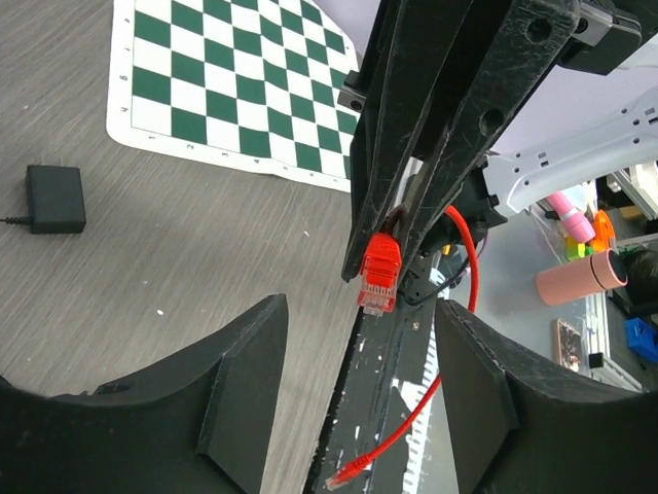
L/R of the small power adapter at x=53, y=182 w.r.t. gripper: Left
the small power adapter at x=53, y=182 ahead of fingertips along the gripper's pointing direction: 17.9 cm
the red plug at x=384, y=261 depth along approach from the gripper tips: 2.1 cm
